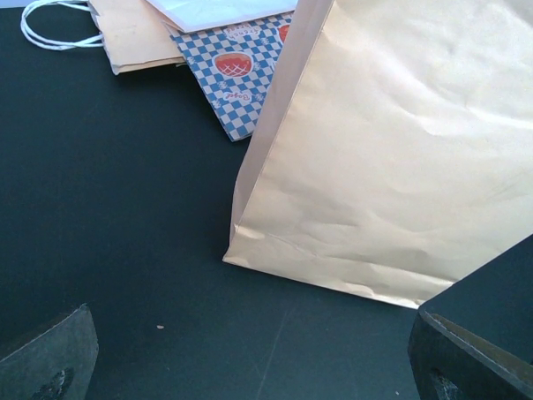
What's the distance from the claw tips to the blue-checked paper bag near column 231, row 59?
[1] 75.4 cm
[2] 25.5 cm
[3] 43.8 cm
3
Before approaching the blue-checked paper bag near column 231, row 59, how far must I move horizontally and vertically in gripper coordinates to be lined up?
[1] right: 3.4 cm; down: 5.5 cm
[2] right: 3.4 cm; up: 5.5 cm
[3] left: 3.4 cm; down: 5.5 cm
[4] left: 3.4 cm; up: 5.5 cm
4
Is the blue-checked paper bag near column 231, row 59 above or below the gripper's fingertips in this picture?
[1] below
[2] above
2
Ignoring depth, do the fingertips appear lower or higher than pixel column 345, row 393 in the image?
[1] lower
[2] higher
2
